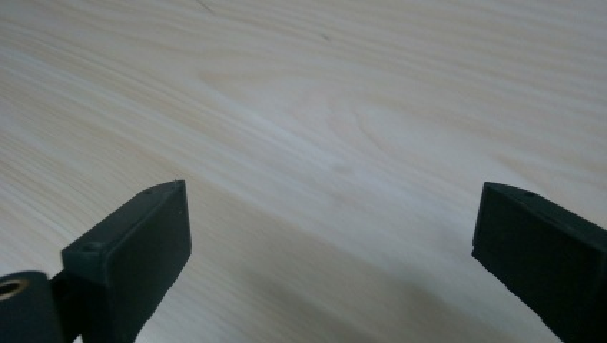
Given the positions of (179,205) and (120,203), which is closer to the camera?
(179,205)

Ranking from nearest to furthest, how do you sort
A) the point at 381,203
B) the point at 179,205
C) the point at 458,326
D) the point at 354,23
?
1. the point at 179,205
2. the point at 458,326
3. the point at 381,203
4. the point at 354,23

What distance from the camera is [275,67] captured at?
0.176m

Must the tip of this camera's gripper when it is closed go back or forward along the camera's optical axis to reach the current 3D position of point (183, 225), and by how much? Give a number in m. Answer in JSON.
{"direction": "back", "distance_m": 0.030}

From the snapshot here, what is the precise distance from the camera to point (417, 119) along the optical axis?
5.97 inches

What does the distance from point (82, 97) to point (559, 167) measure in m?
0.244

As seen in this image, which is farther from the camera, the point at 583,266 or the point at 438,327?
the point at 438,327

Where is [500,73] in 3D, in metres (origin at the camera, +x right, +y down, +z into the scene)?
(0.103, -0.051, 0.161)

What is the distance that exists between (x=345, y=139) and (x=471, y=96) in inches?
2.70

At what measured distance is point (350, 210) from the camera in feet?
0.434

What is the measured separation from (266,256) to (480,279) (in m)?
0.082

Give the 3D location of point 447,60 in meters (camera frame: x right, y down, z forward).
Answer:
(0.078, -0.060, 0.168)

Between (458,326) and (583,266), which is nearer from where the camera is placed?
(583,266)

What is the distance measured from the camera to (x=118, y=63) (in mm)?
187

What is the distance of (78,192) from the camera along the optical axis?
0.147 metres

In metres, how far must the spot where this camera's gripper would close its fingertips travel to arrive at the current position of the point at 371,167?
0.037

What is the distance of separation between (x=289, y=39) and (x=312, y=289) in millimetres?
142

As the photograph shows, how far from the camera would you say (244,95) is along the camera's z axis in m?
0.168

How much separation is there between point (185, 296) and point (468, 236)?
0.114m

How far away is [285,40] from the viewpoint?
185 mm

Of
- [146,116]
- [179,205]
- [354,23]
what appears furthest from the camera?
[354,23]

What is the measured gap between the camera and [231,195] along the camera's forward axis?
14.0 centimetres

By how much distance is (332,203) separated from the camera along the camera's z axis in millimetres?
134

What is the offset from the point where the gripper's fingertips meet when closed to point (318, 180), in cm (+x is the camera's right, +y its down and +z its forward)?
(-0.2, -0.2, 2.8)

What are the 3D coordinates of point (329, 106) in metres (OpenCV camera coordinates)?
(0.014, -0.033, 0.159)

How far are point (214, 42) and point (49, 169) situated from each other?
11.2 centimetres

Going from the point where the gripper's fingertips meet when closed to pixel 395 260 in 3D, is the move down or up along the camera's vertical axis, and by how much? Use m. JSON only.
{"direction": "down", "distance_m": 0.029}
